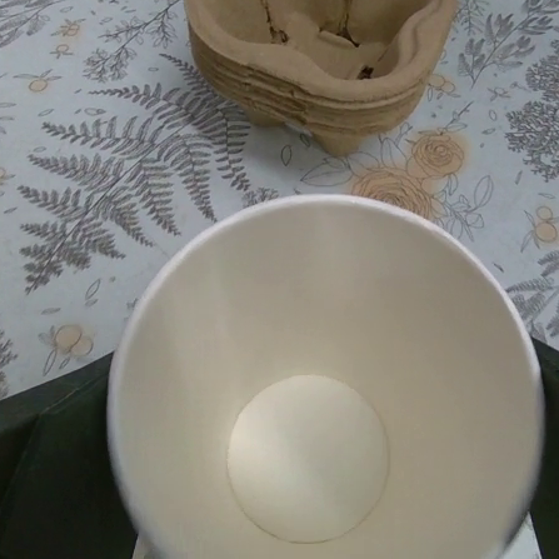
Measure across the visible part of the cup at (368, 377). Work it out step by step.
True span: about 8.4 cm
Edges: (110, 377), (539, 377)
Apparent span = 539 - 110 = 429 px
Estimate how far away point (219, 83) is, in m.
0.22
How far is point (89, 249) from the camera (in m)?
0.23
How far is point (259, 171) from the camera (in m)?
0.26
